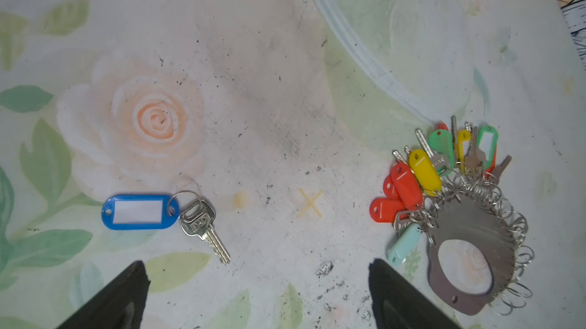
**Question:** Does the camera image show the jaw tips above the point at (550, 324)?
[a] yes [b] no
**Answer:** [a] yes

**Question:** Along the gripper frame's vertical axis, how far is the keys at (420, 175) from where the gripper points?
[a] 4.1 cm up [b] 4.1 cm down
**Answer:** [b] 4.1 cm down

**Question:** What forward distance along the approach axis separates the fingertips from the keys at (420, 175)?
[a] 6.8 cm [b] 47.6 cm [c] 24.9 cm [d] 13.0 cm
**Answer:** [d] 13.0 cm

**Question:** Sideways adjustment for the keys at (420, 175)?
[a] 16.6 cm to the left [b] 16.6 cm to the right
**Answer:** [b] 16.6 cm to the right

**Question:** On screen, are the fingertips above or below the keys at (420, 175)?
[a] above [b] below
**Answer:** [b] below

